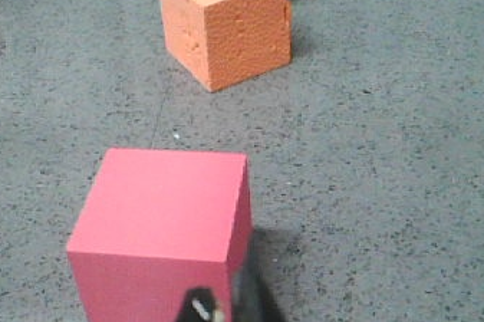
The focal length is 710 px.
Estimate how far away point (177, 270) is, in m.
0.263
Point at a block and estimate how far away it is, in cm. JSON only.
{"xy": [164, 226], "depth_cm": 27.1}
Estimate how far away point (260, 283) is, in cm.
11.3
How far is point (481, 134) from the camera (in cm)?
39.0
